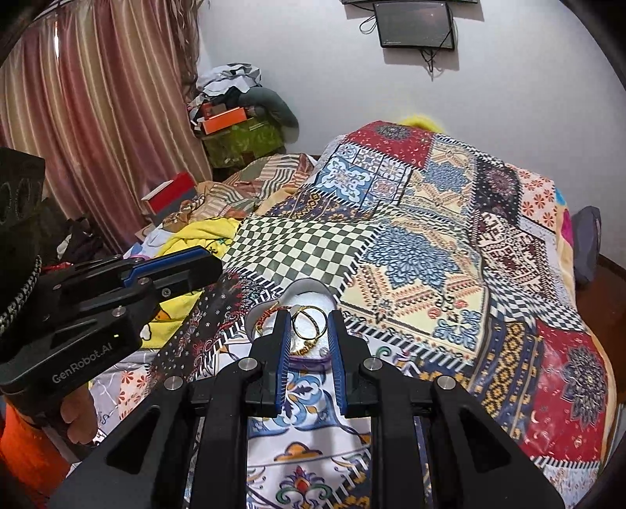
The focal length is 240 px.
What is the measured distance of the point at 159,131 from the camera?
4.518 ft

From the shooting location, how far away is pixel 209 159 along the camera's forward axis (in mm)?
1669

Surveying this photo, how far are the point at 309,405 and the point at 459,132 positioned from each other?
1441 mm

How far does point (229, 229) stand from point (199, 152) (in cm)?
145.4

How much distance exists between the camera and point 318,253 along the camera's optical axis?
32.6 cm

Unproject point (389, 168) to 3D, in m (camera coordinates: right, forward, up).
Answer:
(0.219, 0.575, 0.235)

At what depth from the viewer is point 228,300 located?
0.318 m

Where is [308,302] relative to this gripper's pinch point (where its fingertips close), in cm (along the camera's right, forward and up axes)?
(0.2, 14.2, -1.2)

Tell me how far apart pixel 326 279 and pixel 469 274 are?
0.197 m

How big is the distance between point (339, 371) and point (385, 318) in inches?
7.06

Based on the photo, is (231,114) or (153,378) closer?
(153,378)

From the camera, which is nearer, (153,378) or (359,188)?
(153,378)

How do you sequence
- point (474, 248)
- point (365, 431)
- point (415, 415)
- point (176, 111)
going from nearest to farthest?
point (415, 415) < point (365, 431) < point (474, 248) < point (176, 111)

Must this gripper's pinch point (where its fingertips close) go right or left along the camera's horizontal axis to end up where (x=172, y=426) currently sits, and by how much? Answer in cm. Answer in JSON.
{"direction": "left", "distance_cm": 3.8}

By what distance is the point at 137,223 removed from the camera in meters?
1.452

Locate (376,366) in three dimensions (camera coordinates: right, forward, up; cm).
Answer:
(2.5, 7.7, -3.8)

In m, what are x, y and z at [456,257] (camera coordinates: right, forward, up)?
(0.215, 0.298, 0.002)

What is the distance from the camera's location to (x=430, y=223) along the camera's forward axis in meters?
0.404

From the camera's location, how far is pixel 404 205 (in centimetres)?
50.9

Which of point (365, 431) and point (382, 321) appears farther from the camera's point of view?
point (382, 321)

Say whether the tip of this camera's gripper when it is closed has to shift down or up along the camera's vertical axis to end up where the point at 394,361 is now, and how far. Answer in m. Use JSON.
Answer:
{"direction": "down", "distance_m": 0.068}

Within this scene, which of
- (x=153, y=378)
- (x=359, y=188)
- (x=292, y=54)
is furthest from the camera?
(x=292, y=54)

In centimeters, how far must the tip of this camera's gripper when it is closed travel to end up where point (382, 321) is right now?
14.3

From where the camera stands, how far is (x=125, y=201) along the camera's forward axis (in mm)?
1338

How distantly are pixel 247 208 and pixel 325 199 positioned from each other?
1.325 ft

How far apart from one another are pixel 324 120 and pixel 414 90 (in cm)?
66.1

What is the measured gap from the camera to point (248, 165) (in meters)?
1.213
